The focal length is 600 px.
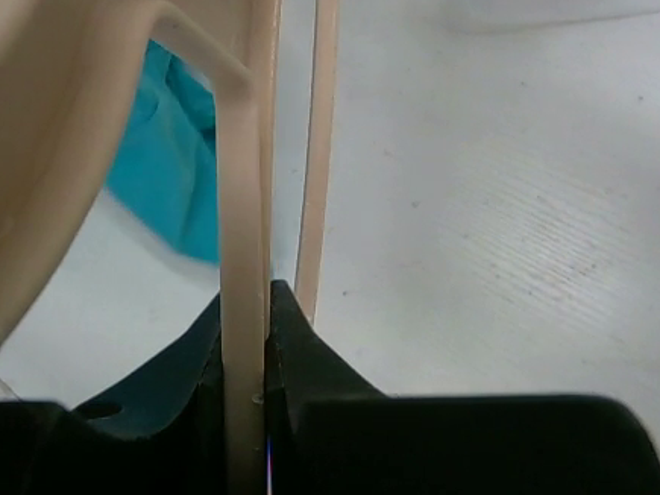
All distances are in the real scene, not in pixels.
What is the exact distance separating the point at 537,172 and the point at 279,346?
269 millimetres

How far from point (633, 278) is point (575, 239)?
0.033m

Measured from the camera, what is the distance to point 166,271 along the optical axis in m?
0.368

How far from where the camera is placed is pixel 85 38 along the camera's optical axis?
63 millimetres

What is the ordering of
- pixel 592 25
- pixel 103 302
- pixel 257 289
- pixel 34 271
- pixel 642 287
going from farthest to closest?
1. pixel 103 302
2. pixel 592 25
3. pixel 642 287
4. pixel 257 289
5. pixel 34 271

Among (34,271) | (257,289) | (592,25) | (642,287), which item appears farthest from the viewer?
(592,25)

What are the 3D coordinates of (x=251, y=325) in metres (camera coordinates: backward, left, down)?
(-0.101, 0.013, 0.013)

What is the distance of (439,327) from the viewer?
329 mm

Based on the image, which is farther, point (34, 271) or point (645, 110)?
point (645, 110)

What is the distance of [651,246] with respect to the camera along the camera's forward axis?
1.032ft

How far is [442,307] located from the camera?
33.1 cm

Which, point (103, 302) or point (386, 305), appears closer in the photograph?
point (386, 305)

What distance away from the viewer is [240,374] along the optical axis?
9.6 centimetres

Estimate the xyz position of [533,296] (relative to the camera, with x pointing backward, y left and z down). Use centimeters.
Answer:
(-32.2, -10.5, 2.5)

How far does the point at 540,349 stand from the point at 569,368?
1.6 cm

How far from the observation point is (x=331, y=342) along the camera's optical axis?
1.115 feet

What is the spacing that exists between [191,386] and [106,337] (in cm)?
31.3

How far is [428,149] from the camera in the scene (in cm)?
34.7

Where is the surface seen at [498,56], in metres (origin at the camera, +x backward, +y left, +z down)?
(-0.348, -0.097, -0.110)

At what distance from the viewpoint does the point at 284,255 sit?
0.354 metres

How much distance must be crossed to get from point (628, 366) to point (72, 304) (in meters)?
0.321

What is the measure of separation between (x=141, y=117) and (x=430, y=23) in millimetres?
181

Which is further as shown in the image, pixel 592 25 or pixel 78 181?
pixel 592 25
